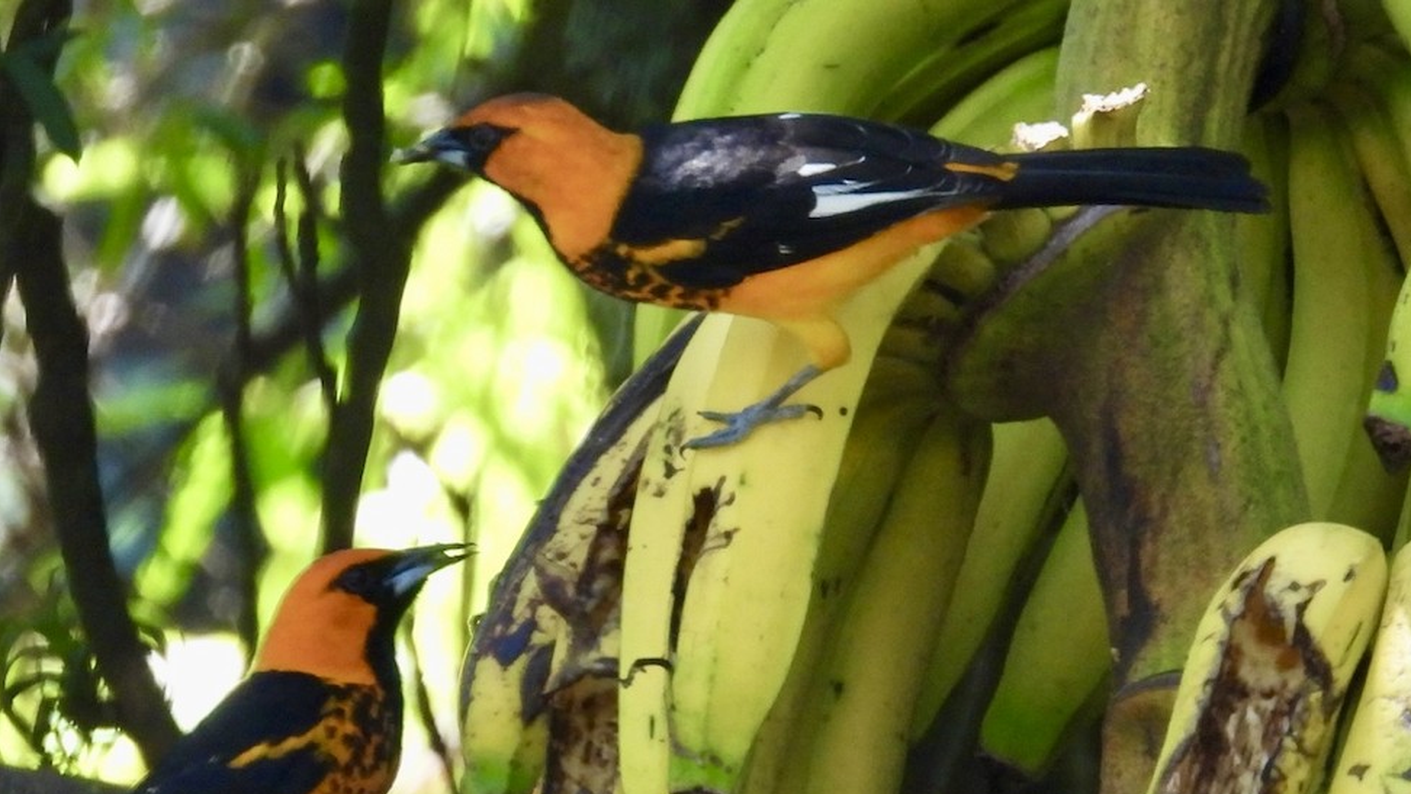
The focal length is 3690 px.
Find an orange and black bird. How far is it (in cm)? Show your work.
Location: (787, 206)
Edge pixels: (404, 157), (1262, 206)
Apparent size = sqrt((1262 - 404)^2 + (206 - 157)^2) = 859 px
Real size: about 22.1 cm
Depth = focal length * real size / apparent size = 3690 * 22.1 / 859 = 94.9 cm
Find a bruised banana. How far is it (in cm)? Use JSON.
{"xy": [849, 770], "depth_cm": 100.1}
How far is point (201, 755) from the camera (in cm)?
112.3
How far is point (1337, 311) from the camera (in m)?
1.02
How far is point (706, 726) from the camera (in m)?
0.88
